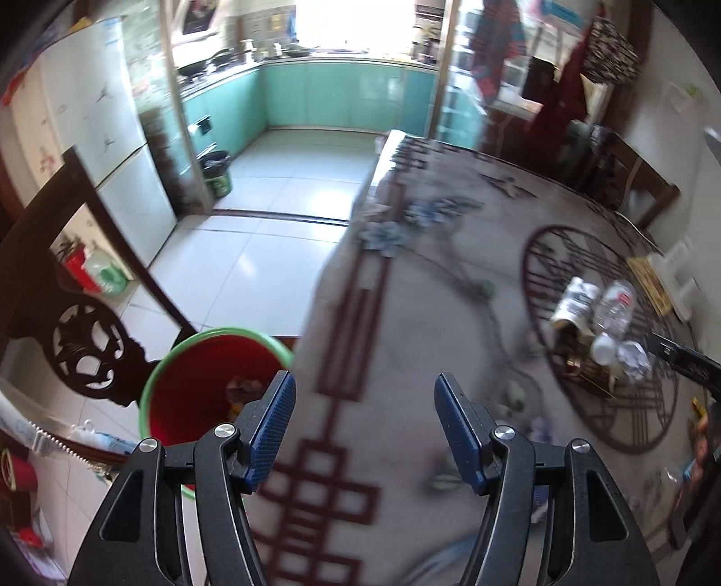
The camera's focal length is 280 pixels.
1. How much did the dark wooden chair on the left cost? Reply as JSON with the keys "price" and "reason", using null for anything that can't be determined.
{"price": null, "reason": "The photo doesn't show what the chair cost."}
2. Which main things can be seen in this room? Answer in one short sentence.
There is a table with a floral covering, wooden chairs, a red bin, a fridge, a clear bottle, hanging bags and green kitchen cabinets.
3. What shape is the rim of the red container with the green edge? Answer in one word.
Round
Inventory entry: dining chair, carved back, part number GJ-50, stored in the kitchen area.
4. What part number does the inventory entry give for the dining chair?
Part number GJ-50
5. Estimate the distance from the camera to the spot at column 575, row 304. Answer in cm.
Around 26.5 centimeters.
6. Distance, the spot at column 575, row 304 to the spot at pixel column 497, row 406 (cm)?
Around 16.3 centimeters.
